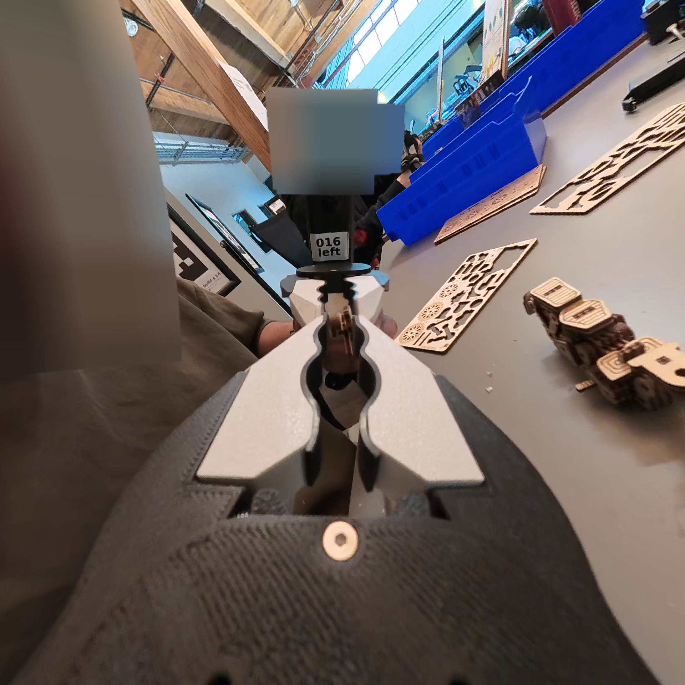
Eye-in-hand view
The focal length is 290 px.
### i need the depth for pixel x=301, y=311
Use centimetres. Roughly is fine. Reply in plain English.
I'd estimate 19 cm.

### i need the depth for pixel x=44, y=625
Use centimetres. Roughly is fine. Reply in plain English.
I'd estimate 13 cm.

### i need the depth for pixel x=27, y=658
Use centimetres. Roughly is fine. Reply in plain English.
I'd estimate 12 cm.

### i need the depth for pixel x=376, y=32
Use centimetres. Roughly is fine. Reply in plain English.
I'd estimate 497 cm.

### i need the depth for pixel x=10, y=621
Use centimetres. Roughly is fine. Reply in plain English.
I'd estimate 13 cm.

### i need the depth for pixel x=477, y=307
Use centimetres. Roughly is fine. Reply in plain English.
I'd estimate 28 cm.

